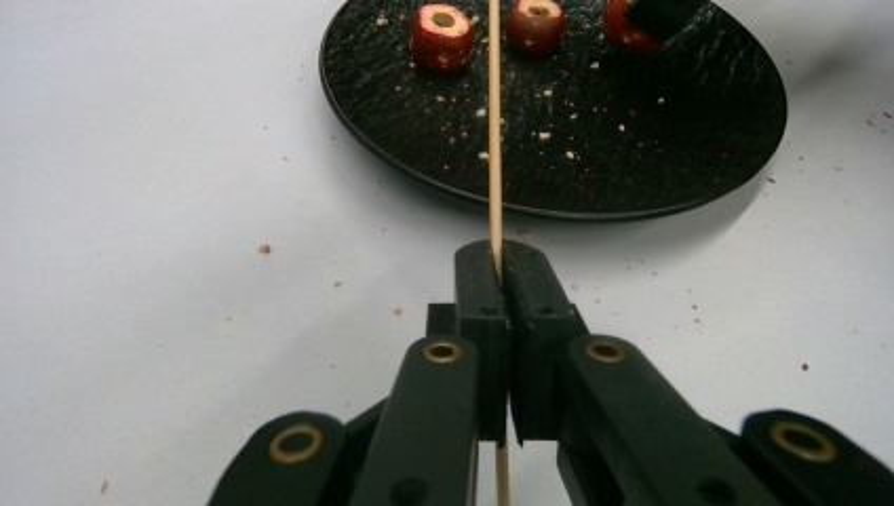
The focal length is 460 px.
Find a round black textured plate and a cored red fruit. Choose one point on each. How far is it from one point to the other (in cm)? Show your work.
Round black textured plate: pixel (642, 133), depth ≈ 19.6 cm
Cored red fruit: pixel (441, 36), depth ≈ 20.5 cm
Difference in the image plane ≈ 9.8 cm
Depth difference = 20.5 − 19.6 = 0.9 cm
Straight-line distance = √(difference in the image plane² + depth difference²) = √(9.8² + 0.9²) = 9.8 cm
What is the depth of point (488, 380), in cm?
7.9
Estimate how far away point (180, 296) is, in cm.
15.8
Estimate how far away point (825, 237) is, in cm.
18.1
